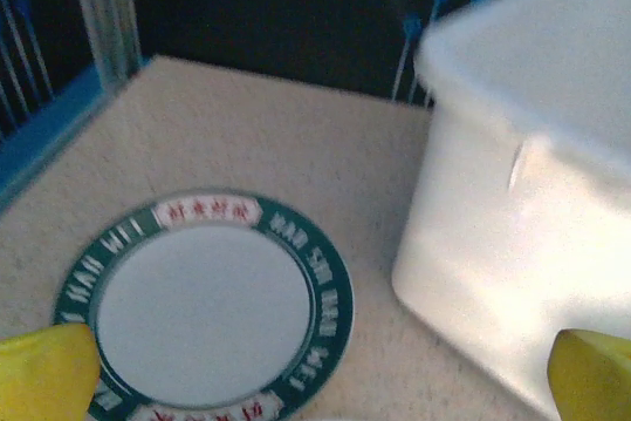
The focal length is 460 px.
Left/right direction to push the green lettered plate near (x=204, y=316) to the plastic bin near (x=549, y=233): right.
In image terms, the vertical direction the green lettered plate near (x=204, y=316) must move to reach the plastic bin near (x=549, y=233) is up.
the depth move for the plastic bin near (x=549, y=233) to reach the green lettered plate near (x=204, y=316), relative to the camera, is farther
